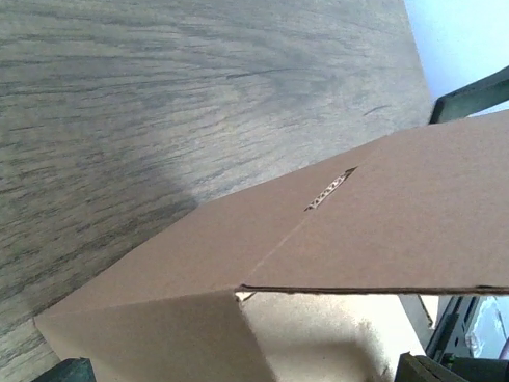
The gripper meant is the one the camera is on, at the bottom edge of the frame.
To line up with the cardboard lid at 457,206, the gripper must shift right.
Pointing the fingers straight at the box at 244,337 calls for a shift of 0.0 centimetres left and 2.3 centimetres up.
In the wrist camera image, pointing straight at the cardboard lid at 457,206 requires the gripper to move up.
